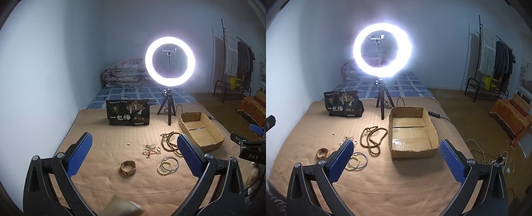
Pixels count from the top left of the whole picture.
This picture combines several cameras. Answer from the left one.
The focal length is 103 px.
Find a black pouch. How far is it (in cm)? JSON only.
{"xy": [128, 112], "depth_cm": 55.3}
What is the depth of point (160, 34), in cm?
138.5
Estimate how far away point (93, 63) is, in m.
0.99
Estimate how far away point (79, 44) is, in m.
0.65
